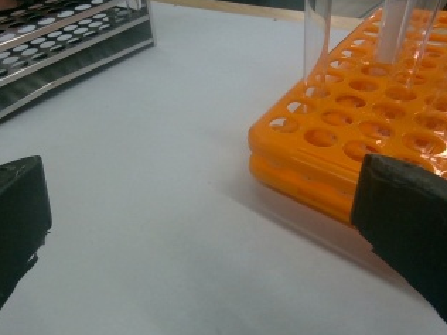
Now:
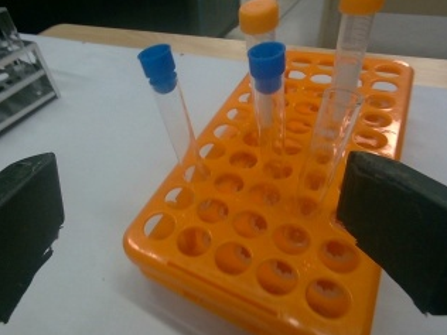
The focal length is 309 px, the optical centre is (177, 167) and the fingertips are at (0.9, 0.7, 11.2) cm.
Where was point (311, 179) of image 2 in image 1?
[440, 103]
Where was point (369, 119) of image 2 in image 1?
out of view
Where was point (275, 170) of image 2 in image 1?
[399, 94]
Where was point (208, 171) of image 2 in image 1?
[328, 91]
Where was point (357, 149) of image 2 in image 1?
out of view
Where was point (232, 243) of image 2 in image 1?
[359, 141]
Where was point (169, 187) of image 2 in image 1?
[290, 99]
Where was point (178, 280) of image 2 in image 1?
[299, 172]
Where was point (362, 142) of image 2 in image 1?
out of view
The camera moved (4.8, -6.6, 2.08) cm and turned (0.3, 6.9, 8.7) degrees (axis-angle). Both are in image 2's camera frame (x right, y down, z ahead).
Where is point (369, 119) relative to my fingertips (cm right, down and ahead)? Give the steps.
Match in image 1: out of view, so can't triangulate
Depth by eye ≈ 21.4 cm
Right of the camera ≈ 13.5 cm
Down from the camera ≈ -3.4 cm
Offset = (right, down, depth) - fingertips = (13.5, -3.4, 21.4) - (0.9, 0.7, 11.2) = (12.6, -4.1, 10.2) cm
Would the fingertips close on that exact spot? no
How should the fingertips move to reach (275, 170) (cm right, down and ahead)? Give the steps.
Match in image 1: (399, 94)
Lens distortion: small
Corrected for the turn = (399, 94) rotated by (-0.3, -6.9, -8.7) degrees = (335, 73)
Shift in y = 73 - 170 = -97 px
Pixels from centre = 73 - 167 = -94 px
Depth = (focal length × move down - pixels from centre × move ahead) / shift = (309 × (-6.6) - (-94) × 2.08) / (-97) = (-2039.4 - (-195.52)) / (-97) = -1843.88 / (-97) = 19.0 cm
Right of the camera = (x - centre x) × depth / focal length = (275 - 177) × 19.0 / 309 = 6.0 cm
Down from the camera = (y - centre y) × depth / focal length = (170 - 167) × 19.0 / 309 = 0.2 cm
Offset = (right, down, depth) - fingertips = (6.0, 0.2, 19.0) - (0.9, 0.7, 11.2) = (5.1, -0.5, 7.8) cm
Would the fingertips close on that exact spot? no
